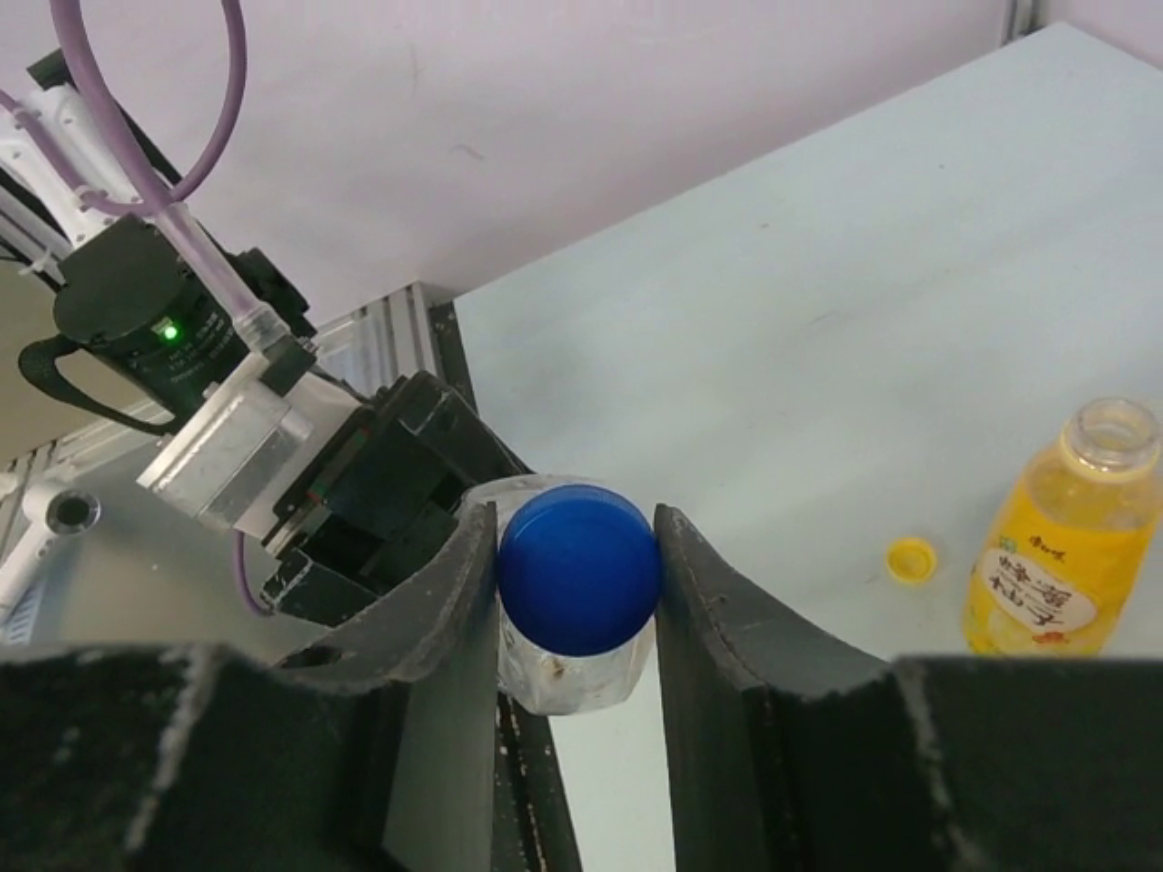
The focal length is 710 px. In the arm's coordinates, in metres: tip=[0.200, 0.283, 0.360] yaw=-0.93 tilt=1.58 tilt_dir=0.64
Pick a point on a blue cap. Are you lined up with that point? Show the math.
Blue cap: at (578, 567)
Spot straight below the gripper: (768, 837)
Gap right in the image ≈ 0.003 m
Gap up in the image ≈ -0.019 m (measured in the arm's xy plane; from this camera angle, the point appears above the landing spot)
Image right, in the arm's axes = (cos(yaw), sin(yaw)) = (cos(-0.93), sin(-0.93)) = (0.598, -0.802)
Image up, in the arm's axes = (-sin(yaw), cos(yaw)) = (0.802, 0.598)
Move = gap right * image right + gap up * image up = 0.003 * (0.598, -0.802) + (-0.019) * (0.802, 0.598) = (-0.013, -0.014) m
Target = tip + move = (0.200, 0.283) + (-0.013, -0.014) = (0.187, 0.269) m
Length of the move = sqrt((-0.013)^2 + (-0.014)^2) = 0.019 m
Lined up (within 0.02 m)? 0.019 < 0.02, so yes
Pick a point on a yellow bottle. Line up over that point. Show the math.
Yellow bottle: at (1051, 580)
Spot straight below the gripper: (768, 837)
Gap right in the image ≈ 0.148 m
Gap up in the image ≈ 0.067 m
Image right, in the arm's axes = (cos(yaw), sin(yaw)) = (cos(-0.93), sin(-0.93)) = (0.598, -0.802)
Image up, in the arm's axes = (-sin(yaw), cos(yaw)) = (0.802, 0.598)
Move = gap right * image right + gap up * image up = 0.148 * (0.598, -0.802) + 0.067 * (0.802, 0.598) = (0.142, -0.079) m
Target = tip + move = (0.200, 0.283) + (0.142, -0.079) = (0.342, 0.204) m
Length of the move = sqrt(0.142^2 + (-0.079)^2) = 0.162 m
Lined up to begin with (within 0.02 m)? 0.162 >= 0.02, so no
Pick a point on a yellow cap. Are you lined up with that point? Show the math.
Yellow cap: at (911, 558)
Spot straight below the gripper: (768, 837)
Gap right in the image ≈ 0.118 m
Gap up in the image ≈ 0.154 m
Image right, in the arm's axes = (cos(yaw), sin(yaw)) = (cos(-0.93), sin(-0.93)) = (0.598, -0.802)
Image up, in the arm's axes = (-sin(yaw), cos(yaw)) = (0.802, 0.598)
Move = gap right * image right + gap up * image up = 0.118 * (0.598, -0.802) + 0.154 * (0.802, 0.598) = (0.194, -0.003) m
Target = tip + move = (0.200, 0.283) + (0.194, -0.003) = (0.394, 0.280) m
Length of the move = sqrt(0.194^2 + (-0.003)^2) = 0.194 m
Lined up (within 0.02 m)? 0.194 >= 0.02, so no
